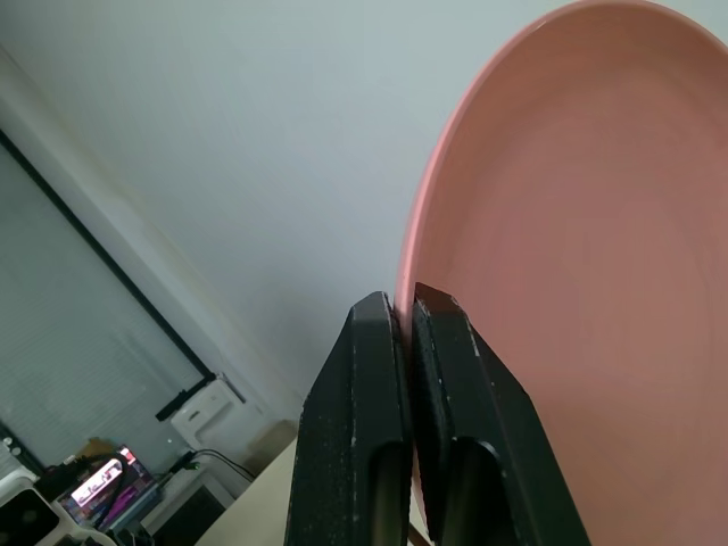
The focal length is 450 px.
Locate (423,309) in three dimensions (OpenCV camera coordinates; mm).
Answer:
(12, 7, 79)

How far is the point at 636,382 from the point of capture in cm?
14.2

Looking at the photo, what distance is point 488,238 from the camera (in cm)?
12.4

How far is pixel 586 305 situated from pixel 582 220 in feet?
0.09

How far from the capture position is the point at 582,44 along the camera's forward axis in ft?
0.41

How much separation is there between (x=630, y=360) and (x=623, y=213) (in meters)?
0.05

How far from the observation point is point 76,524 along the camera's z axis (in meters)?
0.32

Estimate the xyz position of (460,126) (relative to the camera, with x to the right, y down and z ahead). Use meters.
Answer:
(0.022, -0.031, 0.098)

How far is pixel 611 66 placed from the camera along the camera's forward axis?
0.14 m

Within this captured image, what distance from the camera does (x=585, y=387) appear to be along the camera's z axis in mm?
133

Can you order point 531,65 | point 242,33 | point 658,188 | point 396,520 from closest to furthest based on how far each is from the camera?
point 396,520 → point 531,65 → point 658,188 → point 242,33

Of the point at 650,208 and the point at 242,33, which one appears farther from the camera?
the point at 242,33

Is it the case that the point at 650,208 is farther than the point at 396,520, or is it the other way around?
the point at 650,208

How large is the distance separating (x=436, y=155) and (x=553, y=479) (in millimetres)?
61

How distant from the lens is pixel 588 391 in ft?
0.44

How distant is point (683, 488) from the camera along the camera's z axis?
0.14 meters

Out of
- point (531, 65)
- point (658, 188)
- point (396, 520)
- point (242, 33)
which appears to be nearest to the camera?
point (396, 520)

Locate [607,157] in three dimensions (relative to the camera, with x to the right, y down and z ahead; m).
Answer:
(0.084, -0.038, 0.149)

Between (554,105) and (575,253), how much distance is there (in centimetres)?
4.5

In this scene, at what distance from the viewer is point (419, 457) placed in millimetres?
70

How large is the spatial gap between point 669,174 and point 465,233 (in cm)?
9.7

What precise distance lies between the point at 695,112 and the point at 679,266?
5.4 cm
